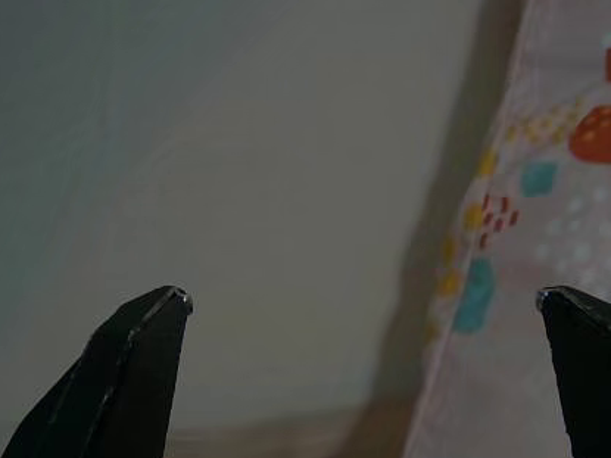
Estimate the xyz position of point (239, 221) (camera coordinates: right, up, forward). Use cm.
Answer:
(-4.8, 0.5, 43.9)

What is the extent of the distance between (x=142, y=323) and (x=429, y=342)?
208 mm

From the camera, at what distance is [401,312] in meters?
0.371

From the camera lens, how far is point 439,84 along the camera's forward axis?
1.525 ft

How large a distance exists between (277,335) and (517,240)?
0.176 m

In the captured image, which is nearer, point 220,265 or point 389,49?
point 220,265

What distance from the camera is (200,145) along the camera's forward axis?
1.599 feet

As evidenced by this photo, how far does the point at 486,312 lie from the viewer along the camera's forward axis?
26.1 cm

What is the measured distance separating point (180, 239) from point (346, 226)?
0.124 m

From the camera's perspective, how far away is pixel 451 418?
9.65 inches

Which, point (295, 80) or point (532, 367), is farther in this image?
point (295, 80)

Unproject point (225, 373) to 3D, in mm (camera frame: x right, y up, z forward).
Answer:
(-51, -92, 383)

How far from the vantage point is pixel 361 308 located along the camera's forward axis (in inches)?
15.00

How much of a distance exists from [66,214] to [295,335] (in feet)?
0.731

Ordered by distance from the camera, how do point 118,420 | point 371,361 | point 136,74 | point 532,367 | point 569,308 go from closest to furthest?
point 118,420, point 569,308, point 532,367, point 371,361, point 136,74

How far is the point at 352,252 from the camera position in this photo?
0.404m

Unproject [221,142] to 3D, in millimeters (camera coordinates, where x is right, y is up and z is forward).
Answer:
(-67, 69, 483)

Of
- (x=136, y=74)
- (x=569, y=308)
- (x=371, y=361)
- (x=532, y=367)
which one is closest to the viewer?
(x=569, y=308)

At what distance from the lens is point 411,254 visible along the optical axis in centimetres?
39.0

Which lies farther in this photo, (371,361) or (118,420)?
(371,361)

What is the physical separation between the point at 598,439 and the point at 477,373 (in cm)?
16.8

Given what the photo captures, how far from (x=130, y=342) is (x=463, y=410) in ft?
0.630

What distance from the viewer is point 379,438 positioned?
359 millimetres
